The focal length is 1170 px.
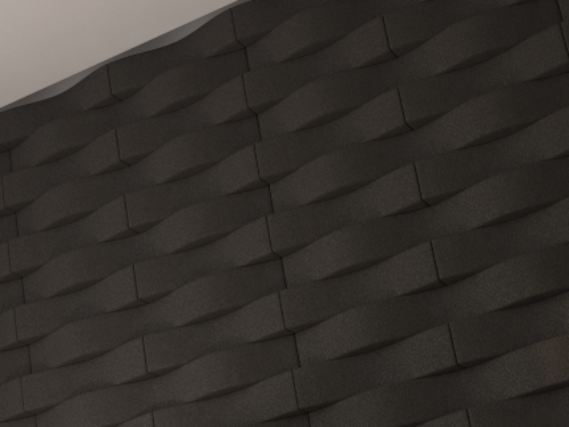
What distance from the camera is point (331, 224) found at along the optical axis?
9.32 ft

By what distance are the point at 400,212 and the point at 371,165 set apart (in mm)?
141

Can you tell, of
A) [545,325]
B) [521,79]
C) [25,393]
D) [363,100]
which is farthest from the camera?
[25,393]

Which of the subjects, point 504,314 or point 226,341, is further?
point 226,341

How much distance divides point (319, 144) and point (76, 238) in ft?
2.48

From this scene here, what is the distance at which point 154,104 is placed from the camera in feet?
10.4

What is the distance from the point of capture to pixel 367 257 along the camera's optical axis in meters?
2.73

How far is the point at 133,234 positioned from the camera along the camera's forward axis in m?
3.13

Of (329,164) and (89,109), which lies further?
(89,109)

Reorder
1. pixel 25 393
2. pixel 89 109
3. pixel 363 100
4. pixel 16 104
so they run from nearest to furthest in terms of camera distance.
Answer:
pixel 363 100, pixel 25 393, pixel 89 109, pixel 16 104

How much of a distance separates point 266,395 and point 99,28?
1.08 meters

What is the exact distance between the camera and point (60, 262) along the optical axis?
3163 millimetres

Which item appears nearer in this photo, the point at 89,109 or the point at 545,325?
the point at 545,325

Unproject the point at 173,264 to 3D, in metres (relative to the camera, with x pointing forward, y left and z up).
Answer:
(3.01, 0.29, -0.13)

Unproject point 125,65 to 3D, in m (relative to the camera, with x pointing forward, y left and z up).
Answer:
(3.26, 0.43, 0.40)

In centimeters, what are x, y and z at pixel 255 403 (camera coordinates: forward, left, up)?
(279, 7, -46)

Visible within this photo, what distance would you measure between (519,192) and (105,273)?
1135 millimetres

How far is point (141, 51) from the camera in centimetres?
335

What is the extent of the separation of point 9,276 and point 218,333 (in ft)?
2.31

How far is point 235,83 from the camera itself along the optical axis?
3055mm

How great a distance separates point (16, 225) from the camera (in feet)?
11.0

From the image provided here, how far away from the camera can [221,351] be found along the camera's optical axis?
112 inches

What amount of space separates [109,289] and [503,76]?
1.15 meters
